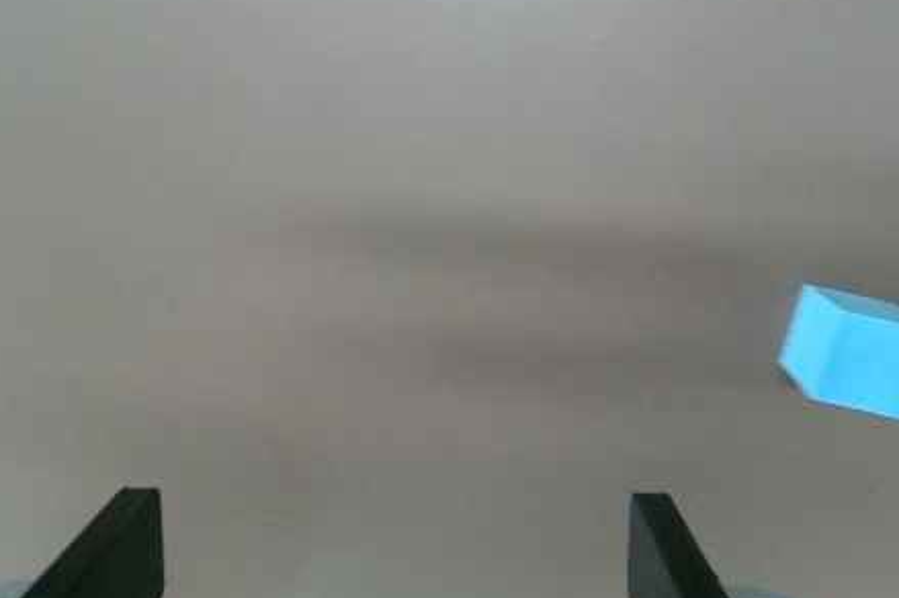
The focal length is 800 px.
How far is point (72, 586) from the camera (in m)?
0.12
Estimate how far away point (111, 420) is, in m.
0.59
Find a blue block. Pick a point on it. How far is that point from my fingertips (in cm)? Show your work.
Where the fingertips would meet: at (398, 507), depth ≈ 16.4 cm
Blue block: at (859, 353), depth ≈ 48.1 cm
Forward = object depth - fingertip depth = 48.1 - 16.4 = 31.7 cm
Right of the fingertips ≈ 26.0 cm
Down from the fingertips ≈ 2.7 cm
Total distance = √(forward² + right² + down²) = √(31.7² + 26.0² + 2.7²) = 41.1 cm
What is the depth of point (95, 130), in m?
0.54
